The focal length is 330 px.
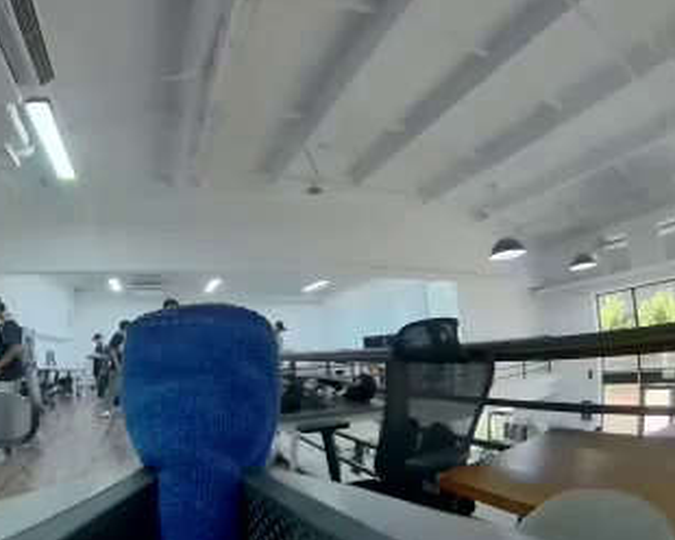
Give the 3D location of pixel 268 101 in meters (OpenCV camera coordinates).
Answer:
(-0.613, -1.795, 3.352)

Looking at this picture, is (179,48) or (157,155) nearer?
(179,48)

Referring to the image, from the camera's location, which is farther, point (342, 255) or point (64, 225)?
point (342, 255)

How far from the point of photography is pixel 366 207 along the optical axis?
556.9cm

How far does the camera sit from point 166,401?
0.09 meters

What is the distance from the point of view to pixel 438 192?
5.64 m

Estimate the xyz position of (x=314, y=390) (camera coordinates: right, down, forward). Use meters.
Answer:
(-0.089, 0.590, 1.602)

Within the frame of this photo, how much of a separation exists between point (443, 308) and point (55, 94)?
6439mm

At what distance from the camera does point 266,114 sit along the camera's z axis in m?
3.52

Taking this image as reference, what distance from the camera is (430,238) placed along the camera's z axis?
19.774 ft

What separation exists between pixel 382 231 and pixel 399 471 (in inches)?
179.75

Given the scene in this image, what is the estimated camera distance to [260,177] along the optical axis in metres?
4.54

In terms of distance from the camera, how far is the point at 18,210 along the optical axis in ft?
9.83

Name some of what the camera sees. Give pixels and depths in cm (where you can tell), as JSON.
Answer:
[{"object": "cloth", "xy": [190, 512], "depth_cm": 7.9}, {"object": "chair", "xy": [623, 538]}]

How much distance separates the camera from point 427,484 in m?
1.21

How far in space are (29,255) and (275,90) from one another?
3672 mm

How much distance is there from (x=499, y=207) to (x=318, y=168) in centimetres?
337.7
